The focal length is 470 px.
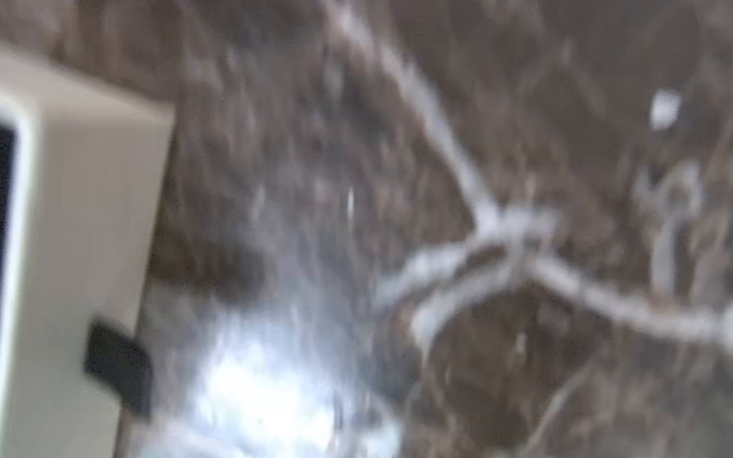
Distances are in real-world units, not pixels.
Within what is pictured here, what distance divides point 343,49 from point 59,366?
6.3 centimetres

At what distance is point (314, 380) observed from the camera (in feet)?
0.303

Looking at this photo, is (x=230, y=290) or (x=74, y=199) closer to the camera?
(x=74, y=199)

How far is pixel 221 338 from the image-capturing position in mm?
94

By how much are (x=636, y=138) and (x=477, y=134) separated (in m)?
0.026

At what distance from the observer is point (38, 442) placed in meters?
0.076

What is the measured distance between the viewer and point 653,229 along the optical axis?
2.98 inches

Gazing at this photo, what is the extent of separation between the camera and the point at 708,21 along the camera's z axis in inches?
2.76

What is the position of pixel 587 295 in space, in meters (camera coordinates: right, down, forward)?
(0.040, 0.011, 0.079)

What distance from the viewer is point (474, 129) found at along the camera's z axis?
0.079m

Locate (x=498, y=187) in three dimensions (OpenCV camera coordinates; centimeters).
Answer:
(2.3, -0.6, 8.0)

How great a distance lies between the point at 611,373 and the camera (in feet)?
0.265

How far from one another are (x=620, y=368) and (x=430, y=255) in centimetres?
4.0

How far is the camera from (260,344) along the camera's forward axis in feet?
0.306

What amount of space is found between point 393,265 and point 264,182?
0.026 m

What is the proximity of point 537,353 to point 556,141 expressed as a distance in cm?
3.5

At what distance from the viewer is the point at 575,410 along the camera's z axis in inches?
3.27

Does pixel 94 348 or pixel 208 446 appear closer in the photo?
pixel 94 348

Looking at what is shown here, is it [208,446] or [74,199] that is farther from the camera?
[208,446]

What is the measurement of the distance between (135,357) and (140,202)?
2.3cm

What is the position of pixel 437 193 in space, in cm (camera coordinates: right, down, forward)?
(1.3, -0.5, 8.2)
